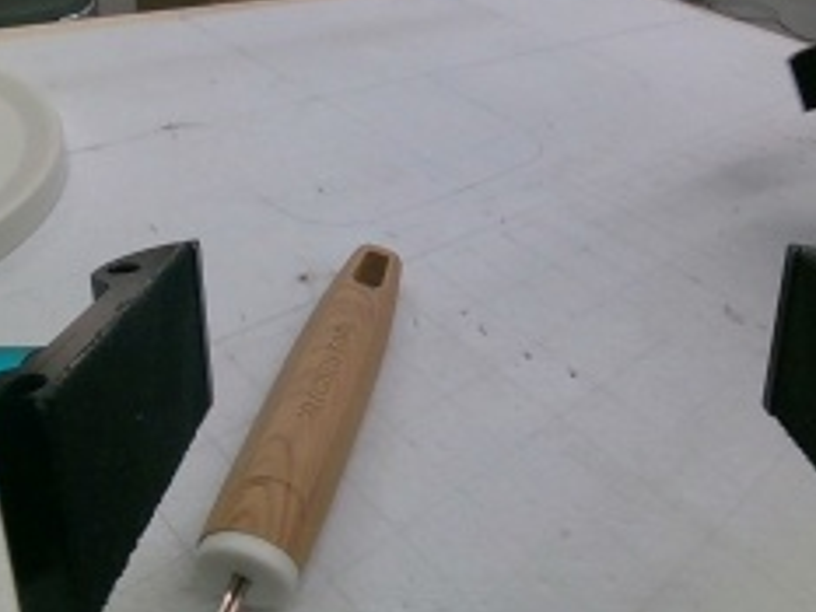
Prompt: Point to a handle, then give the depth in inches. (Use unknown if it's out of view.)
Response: [313, 421], 6.8 inches

